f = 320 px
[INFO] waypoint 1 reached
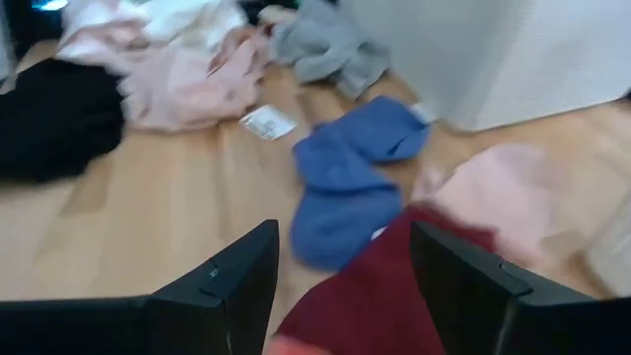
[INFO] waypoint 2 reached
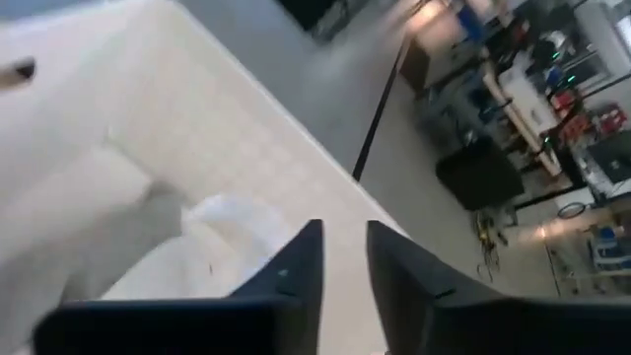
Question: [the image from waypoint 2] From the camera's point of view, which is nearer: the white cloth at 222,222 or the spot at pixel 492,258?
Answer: The white cloth at 222,222

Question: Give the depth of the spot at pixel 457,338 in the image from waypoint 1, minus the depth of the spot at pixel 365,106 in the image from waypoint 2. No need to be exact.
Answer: -2811 mm

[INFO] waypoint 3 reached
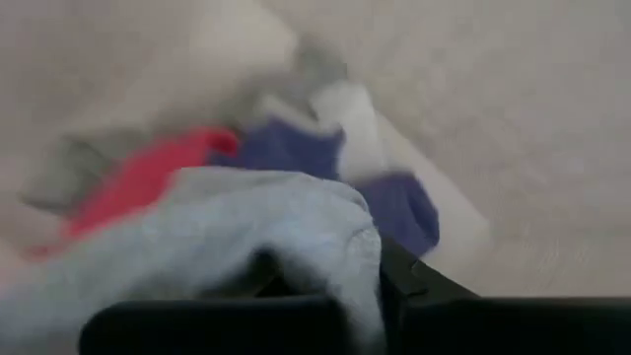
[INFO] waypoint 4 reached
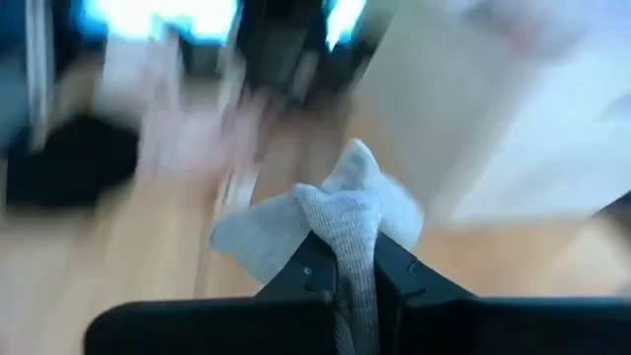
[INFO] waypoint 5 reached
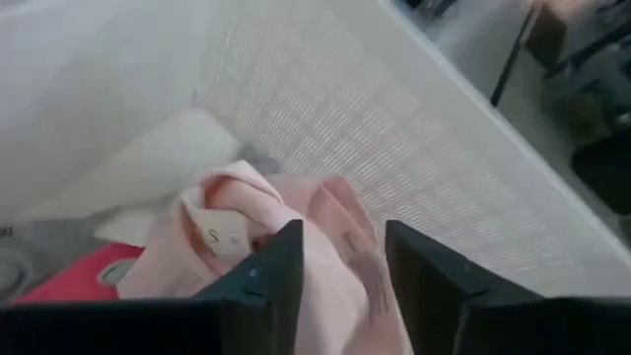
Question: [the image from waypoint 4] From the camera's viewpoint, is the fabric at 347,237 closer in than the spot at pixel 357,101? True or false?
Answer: True

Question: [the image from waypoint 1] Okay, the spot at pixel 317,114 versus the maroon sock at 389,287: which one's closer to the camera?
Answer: The maroon sock at 389,287

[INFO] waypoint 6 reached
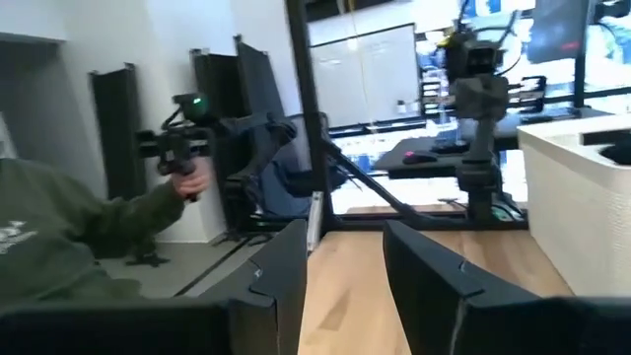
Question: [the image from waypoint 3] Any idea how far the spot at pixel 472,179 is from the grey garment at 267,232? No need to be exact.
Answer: 229 mm

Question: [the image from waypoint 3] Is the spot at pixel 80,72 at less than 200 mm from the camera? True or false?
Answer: False

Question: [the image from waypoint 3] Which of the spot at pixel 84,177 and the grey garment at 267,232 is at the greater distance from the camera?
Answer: The spot at pixel 84,177

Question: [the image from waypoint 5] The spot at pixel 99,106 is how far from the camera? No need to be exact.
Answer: 231 mm

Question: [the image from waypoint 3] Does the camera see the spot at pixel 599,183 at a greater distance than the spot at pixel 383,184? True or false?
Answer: False

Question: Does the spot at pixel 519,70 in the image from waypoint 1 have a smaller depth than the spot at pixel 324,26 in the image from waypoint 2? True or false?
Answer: True

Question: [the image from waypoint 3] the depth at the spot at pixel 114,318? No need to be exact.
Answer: 35 mm

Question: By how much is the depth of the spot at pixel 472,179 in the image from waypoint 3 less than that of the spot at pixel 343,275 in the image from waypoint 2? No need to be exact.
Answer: 129 mm

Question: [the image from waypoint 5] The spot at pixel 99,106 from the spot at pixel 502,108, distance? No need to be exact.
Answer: 2781 mm

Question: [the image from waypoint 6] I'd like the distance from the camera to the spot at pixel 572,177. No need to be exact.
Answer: 387 mm

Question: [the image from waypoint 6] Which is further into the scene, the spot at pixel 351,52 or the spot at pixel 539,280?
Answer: The spot at pixel 351,52

